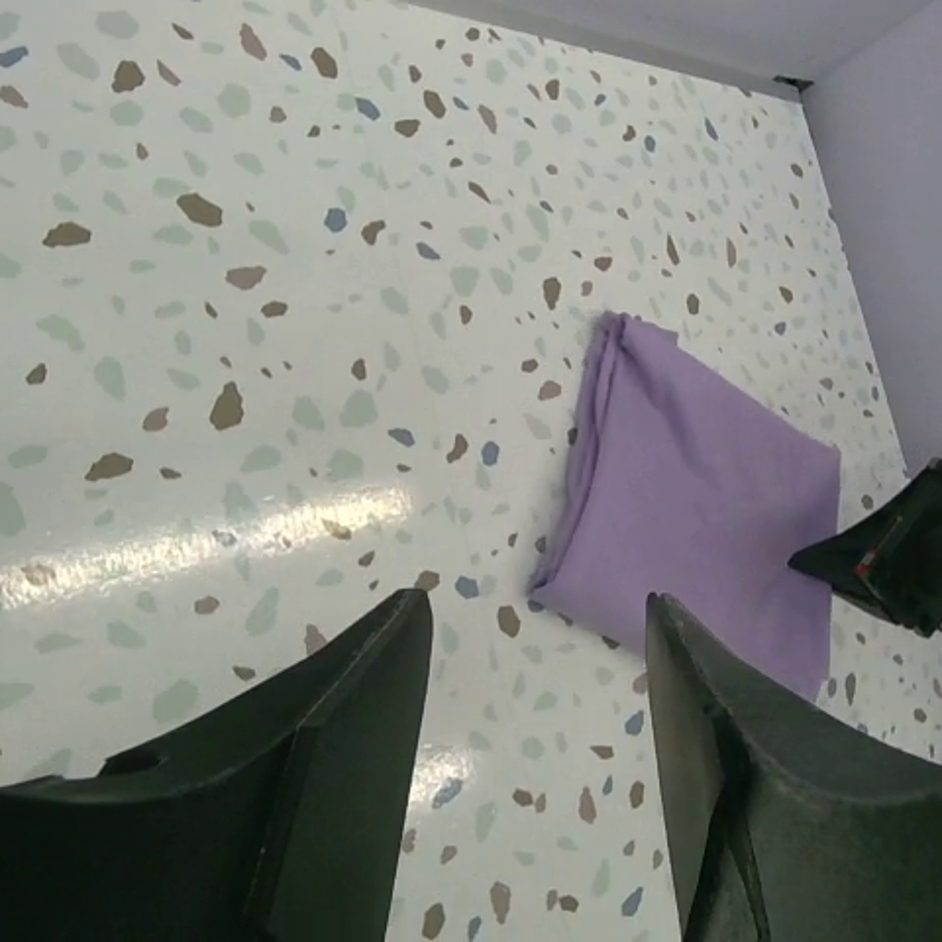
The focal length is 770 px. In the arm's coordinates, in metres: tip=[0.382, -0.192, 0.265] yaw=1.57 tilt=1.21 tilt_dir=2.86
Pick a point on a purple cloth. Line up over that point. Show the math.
Purple cloth: pixel (693, 485)
Going straight down, the gripper lands at: (226, 656)
Offset right in the picture ≈ 0.302 m
Offset up in the picture ≈ 0.129 m
Picture right, in the arm's axes = (cos(yaw), sin(yaw)) = (cos(1.57), sin(1.57)) = (0.001, 1.000)
Picture up, in the arm's axes = (-sin(yaw), cos(yaw)) = (-1.000, 0.001)
Move = offset right · picture right + offset up · picture up = 0.302 · (0.001, 1.000) + 0.129 · (-1.000, 0.001) = (-0.129, 0.302) m
Target = tip + move = (0.382, -0.192) + (-0.129, 0.302) = (0.253, 0.110) m
Distance to move = √((-0.129)² + 0.302²) = 0.328 m
Lined up to begin with (within 0.02 m)? 0.328 ≥ 0.02, so no
